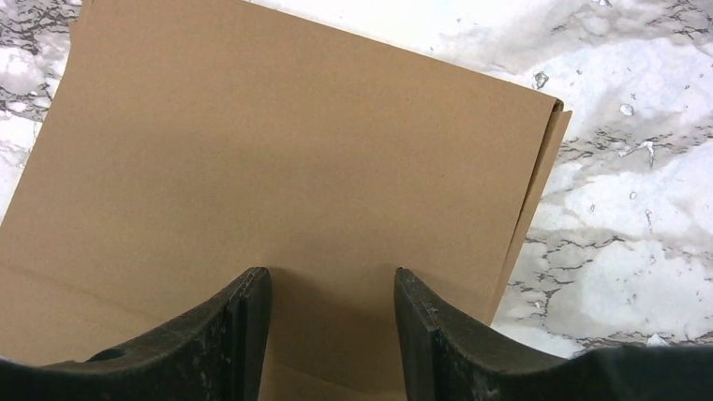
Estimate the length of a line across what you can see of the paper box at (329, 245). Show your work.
Actual span ≈ 19.4 cm
Opposite edges: (37, 141), (497, 305)
Span in pixels = √((497 - 37)² + (305 - 141)²) = 488 px
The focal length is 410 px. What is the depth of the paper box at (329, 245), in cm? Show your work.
Distance = focal length × actual span / span in pixels = 410 × 19.4 / 488 = 16.3 cm
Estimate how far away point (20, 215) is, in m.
0.162
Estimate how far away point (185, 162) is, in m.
0.160
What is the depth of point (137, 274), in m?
0.158
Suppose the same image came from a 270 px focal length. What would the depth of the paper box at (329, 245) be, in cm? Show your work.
Distance = focal length × actual span / span in pixels = 270 × 19.4 / 488 = 10.7 cm
